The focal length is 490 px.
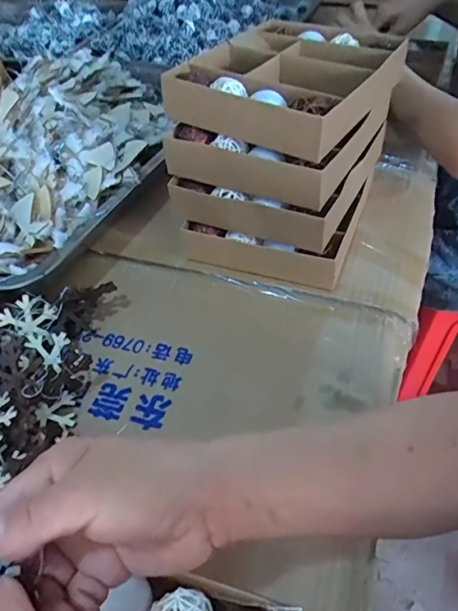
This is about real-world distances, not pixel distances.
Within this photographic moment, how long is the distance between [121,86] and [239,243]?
14.56 inches

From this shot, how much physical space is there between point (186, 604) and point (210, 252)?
319 millimetres

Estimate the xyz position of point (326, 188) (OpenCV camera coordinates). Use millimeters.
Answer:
(98, -118, 496)

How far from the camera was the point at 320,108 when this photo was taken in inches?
15.75

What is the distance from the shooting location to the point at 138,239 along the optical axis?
0.547 m

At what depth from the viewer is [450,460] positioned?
0.854 feet

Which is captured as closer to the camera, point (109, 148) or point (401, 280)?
point (401, 280)

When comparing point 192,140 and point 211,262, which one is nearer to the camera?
point 192,140

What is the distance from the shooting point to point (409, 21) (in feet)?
2.244

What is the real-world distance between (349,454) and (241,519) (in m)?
0.068

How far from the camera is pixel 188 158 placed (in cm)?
46.2

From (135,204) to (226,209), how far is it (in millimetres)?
194

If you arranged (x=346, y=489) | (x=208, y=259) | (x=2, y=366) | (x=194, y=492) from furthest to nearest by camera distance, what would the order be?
(x=208, y=259)
(x=2, y=366)
(x=346, y=489)
(x=194, y=492)

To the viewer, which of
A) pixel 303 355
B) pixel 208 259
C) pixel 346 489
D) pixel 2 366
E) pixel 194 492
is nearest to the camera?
pixel 194 492

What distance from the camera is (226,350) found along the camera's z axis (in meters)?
0.467

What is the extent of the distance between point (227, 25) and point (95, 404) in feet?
2.399

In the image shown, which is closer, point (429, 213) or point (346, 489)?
point (346, 489)

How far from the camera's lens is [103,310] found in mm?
495

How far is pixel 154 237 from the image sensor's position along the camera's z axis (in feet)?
1.770

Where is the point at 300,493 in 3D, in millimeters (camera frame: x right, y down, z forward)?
(36, 93, 243)

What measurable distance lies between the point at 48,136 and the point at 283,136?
27.3 centimetres

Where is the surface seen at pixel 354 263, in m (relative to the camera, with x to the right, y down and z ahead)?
(0.131, -0.044, 0.509)

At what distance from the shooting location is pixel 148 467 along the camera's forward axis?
22.3 centimetres
